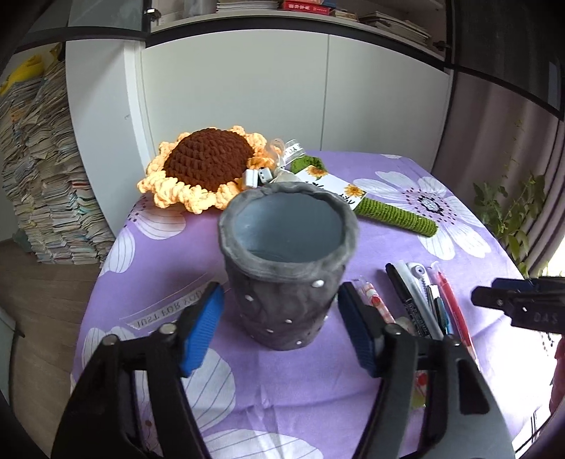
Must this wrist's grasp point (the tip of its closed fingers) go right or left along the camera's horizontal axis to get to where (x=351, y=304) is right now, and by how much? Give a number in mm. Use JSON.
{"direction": "right", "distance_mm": 32}

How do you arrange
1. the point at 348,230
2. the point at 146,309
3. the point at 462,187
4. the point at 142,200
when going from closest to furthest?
the point at 348,230 < the point at 146,309 < the point at 142,200 < the point at 462,187

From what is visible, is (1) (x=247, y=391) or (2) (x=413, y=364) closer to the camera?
(2) (x=413, y=364)

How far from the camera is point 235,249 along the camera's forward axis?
86 millimetres

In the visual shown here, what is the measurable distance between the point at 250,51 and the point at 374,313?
1.996ft

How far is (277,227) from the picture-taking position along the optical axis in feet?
0.400

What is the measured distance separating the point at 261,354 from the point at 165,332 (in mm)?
90

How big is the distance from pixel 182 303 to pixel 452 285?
27.5cm

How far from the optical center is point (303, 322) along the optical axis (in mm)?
106

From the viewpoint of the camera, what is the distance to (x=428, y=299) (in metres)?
0.151

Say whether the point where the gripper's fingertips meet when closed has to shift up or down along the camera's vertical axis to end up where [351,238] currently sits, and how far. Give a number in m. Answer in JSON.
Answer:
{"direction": "up", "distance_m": 0.031}

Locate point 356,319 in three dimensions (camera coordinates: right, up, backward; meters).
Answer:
(0.033, -0.040, -0.088)

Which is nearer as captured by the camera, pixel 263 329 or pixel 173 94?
pixel 263 329

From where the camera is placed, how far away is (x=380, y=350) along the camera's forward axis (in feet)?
0.221

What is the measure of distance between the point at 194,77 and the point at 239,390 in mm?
633

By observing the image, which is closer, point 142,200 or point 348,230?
point 348,230

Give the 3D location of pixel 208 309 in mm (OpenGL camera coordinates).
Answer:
(-36, -38, -94)

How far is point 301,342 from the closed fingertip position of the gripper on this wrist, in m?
0.043

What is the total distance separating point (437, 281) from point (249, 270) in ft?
0.693

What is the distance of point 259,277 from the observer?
8.1 cm

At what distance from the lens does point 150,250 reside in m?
0.214

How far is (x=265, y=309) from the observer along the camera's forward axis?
0.098 metres

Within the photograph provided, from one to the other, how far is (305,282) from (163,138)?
63.8 centimetres

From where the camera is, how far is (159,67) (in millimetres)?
380

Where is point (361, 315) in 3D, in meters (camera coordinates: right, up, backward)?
(0.034, -0.037, -0.085)

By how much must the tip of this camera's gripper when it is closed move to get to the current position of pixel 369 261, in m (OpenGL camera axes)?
(0.089, 0.003, -0.080)

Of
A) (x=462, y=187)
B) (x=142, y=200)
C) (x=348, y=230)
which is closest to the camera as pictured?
(x=348, y=230)
